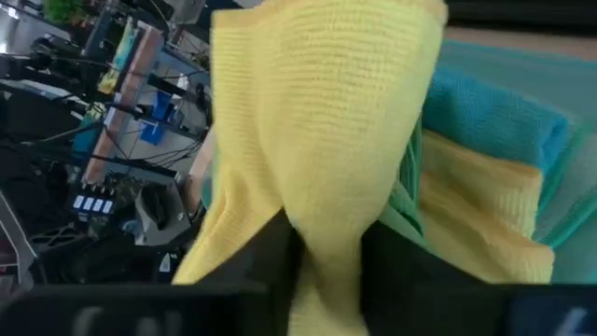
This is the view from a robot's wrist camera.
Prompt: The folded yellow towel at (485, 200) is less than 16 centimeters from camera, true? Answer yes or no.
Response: Yes.

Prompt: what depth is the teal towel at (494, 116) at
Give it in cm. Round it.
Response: It's roughly 12 centimeters from the lens.

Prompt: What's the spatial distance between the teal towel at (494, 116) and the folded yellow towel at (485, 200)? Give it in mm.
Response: That's roughly 35 millimeters.

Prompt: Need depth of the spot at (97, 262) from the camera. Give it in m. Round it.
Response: 0.30 meters, roughly.

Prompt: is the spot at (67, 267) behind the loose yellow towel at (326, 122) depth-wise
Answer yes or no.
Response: Yes.

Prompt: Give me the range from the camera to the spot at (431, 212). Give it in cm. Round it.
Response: I'd estimate 13 centimeters.

